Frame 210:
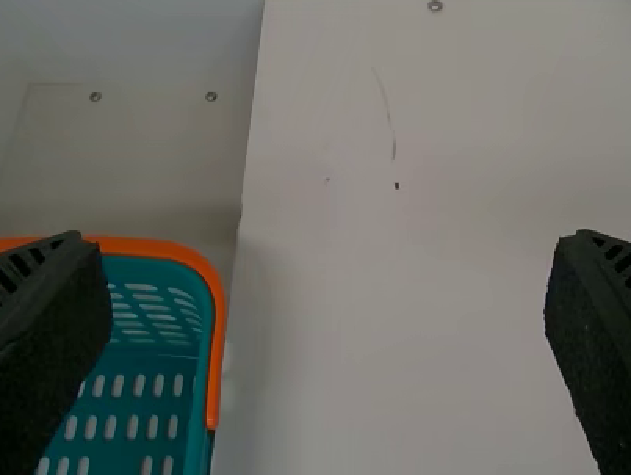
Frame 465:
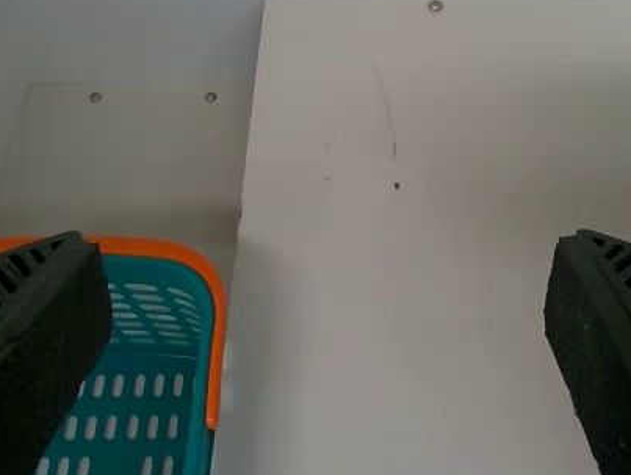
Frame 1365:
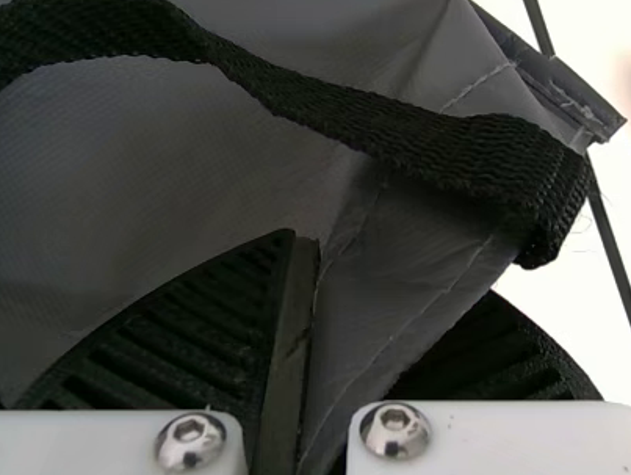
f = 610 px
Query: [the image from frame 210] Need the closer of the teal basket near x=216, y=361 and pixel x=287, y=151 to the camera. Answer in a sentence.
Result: The teal basket near x=216, y=361 is nearer.
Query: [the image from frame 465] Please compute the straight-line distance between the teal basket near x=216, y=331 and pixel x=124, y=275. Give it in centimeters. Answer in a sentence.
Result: It's about 8.7 cm.
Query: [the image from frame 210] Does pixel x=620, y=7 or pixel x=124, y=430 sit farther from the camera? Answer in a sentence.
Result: Pixel x=620, y=7 is the more distant one.
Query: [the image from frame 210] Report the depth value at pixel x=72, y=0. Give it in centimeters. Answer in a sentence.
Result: It's roughly 64.1 cm from the lens.
